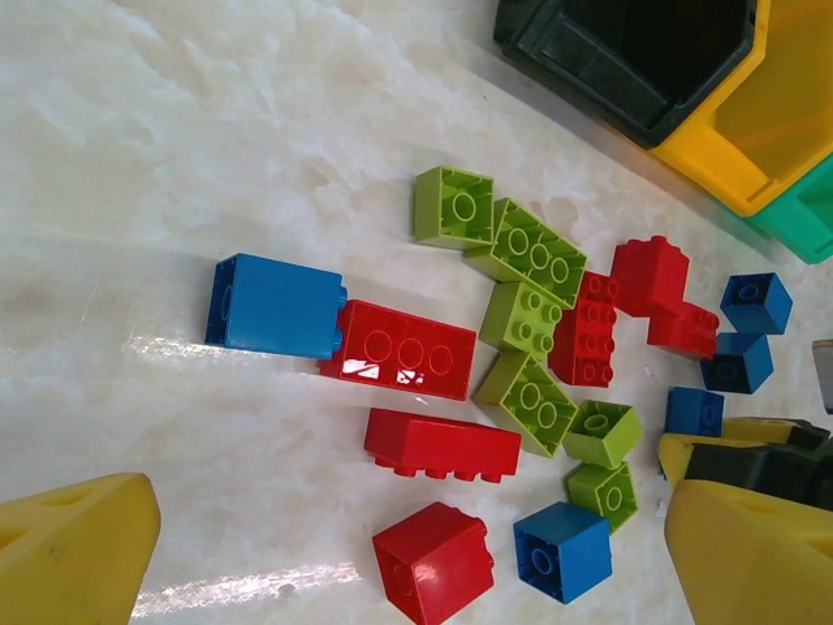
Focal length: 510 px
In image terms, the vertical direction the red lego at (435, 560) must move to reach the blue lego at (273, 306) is up.
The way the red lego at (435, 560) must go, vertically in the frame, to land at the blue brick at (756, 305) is up.
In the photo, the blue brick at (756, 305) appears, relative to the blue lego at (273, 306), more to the right.
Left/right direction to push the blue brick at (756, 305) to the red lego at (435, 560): left.
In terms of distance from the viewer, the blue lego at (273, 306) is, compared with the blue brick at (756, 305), closer.
